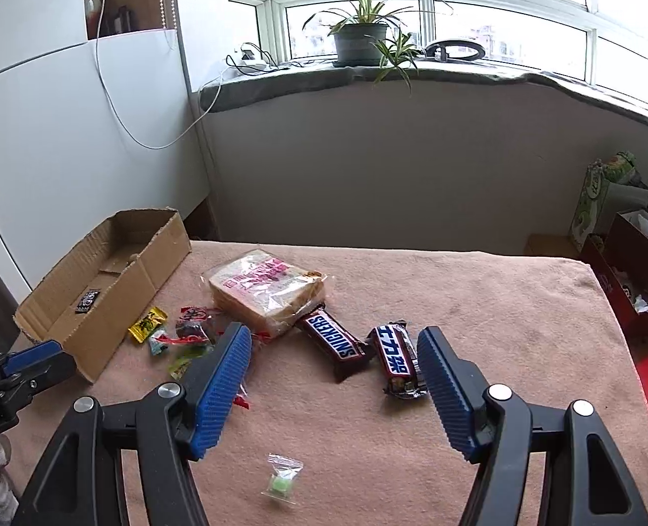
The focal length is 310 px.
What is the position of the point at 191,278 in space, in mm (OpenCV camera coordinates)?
(-172, 21, 381)

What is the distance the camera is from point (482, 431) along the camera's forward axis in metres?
0.064

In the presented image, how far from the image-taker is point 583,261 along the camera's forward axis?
24.73 inches

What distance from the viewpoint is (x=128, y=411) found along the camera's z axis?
0.069m

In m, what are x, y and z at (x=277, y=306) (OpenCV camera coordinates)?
(-0.043, 0.040, 0.283)

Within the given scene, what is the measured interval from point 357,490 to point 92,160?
2.190ft

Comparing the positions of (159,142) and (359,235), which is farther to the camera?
(359,235)

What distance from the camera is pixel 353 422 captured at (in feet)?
0.734

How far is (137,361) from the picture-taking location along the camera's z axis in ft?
0.922

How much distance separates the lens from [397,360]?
245mm

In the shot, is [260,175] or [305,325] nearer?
[305,325]

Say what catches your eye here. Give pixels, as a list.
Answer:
- clear bag (282, 483)

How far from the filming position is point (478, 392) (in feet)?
0.244

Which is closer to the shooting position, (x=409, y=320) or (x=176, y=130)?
(x=409, y=320)

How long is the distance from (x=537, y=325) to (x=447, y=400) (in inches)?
10.18

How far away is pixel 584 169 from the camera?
0.604 m

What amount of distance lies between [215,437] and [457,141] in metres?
0.769

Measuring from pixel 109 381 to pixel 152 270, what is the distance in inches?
5.84
